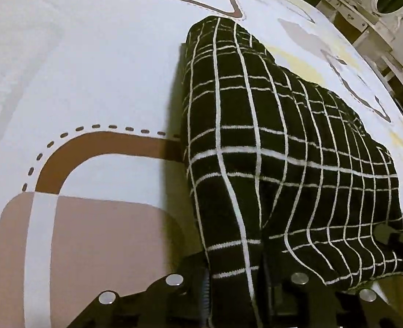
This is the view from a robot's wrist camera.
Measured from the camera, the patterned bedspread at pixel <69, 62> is 182 mm away.
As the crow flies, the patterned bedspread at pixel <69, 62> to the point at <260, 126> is 197 mm.
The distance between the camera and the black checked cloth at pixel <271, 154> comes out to 120 mm.
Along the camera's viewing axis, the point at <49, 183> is 126 mm out.
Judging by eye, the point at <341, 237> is 136 mm from the camera.
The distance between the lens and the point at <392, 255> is 131 mm.
